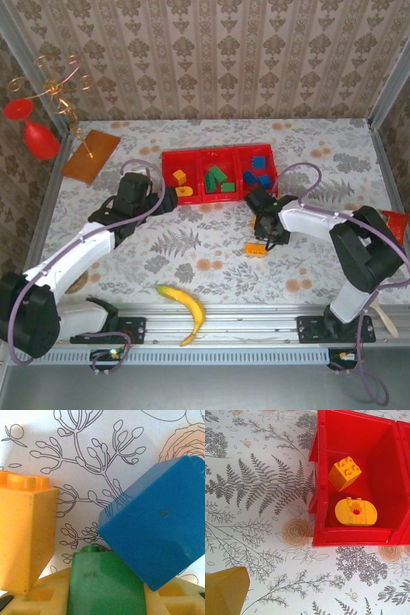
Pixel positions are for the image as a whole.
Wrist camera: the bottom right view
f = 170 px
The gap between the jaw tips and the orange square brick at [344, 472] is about 17.2cm.
